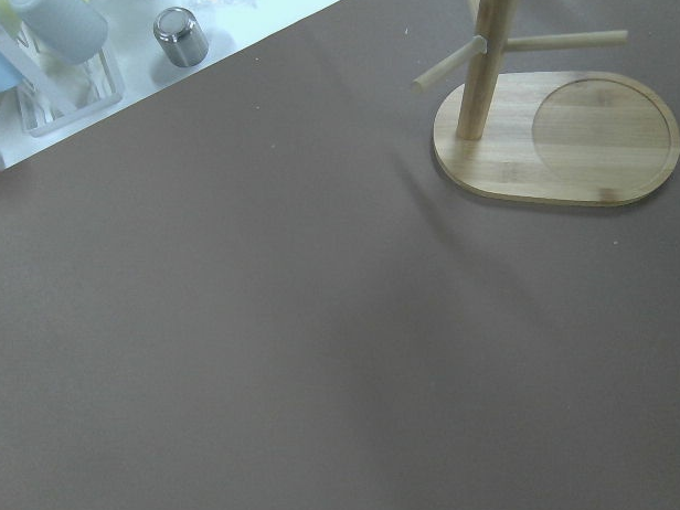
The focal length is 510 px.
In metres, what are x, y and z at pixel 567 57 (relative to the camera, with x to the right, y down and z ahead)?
(0.227, -0.196, 0.510)

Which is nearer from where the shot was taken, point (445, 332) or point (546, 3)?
point (445, 332)

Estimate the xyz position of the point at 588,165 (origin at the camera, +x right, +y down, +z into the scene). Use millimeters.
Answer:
(225, -81, 463)

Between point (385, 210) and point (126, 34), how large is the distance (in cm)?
49.5

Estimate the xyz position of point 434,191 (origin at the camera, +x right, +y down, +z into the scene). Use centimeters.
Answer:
(8.8, -5.9, 48.0)

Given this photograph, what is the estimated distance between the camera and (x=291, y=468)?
1.358ft

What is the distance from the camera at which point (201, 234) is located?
1.617 ft

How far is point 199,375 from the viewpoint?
17.62 inches

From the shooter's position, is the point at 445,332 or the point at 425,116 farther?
the point at 425,116

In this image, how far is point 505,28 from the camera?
0.351 meters

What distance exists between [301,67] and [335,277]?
23.6 cm

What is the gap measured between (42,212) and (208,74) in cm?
22.3

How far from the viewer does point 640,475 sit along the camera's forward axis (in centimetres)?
38.4

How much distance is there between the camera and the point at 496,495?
39.0cm

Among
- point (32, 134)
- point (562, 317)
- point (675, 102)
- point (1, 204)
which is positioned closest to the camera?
point (562, 317)

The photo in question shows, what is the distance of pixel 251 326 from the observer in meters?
0.457

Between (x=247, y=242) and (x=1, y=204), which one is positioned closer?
(x=247, y=242)

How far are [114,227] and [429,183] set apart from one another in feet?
1.019

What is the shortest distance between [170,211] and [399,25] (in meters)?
0.308

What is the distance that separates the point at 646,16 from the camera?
51.5cm

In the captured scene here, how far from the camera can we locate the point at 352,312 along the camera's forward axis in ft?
1.478

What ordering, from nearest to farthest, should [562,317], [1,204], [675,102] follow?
[562,317] → [675,102] → [1,204]

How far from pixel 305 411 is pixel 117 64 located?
550 millimetres
